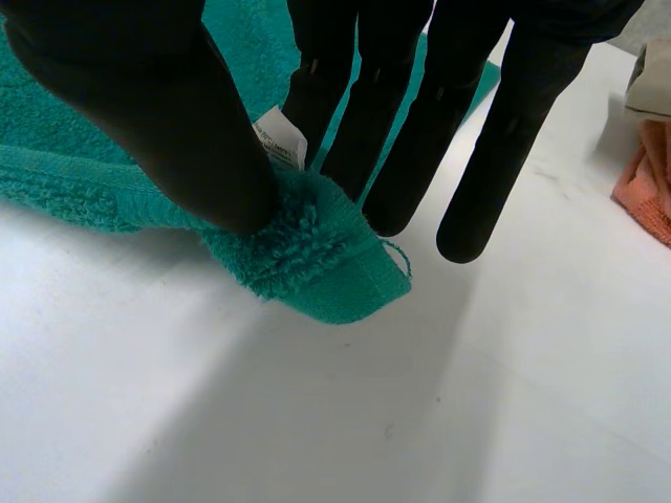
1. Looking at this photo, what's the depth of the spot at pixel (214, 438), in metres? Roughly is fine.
0.13 metres.
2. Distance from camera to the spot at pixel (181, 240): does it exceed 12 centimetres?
Yep.
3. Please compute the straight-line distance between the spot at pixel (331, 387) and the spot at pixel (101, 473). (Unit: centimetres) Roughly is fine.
7 centimetres.
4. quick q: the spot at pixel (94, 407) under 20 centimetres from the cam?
Yep.
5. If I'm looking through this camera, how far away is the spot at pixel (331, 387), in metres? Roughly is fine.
0.15 metres.
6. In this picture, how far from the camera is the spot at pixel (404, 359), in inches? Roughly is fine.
6 inches.
